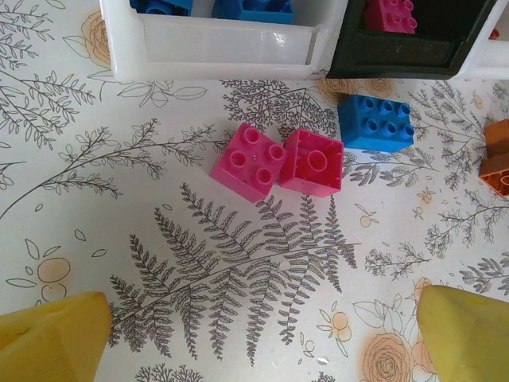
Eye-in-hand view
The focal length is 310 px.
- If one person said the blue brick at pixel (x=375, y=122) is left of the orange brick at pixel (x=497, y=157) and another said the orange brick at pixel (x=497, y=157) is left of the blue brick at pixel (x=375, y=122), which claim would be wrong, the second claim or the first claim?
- The second claim
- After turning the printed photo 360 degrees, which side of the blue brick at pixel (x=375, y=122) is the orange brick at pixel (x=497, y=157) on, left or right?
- Right
